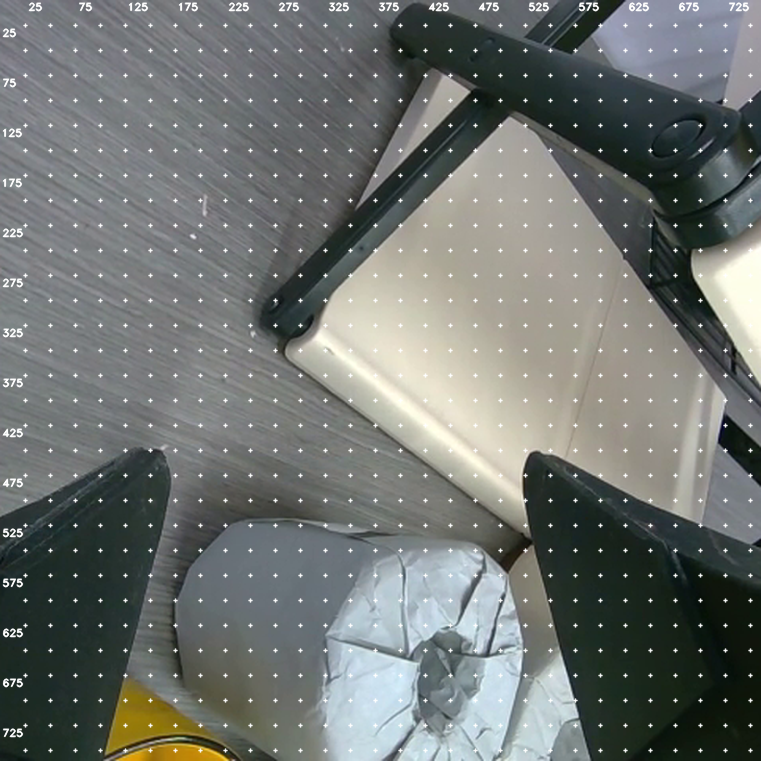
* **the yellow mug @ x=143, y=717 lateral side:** left
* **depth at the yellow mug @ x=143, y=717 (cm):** 20
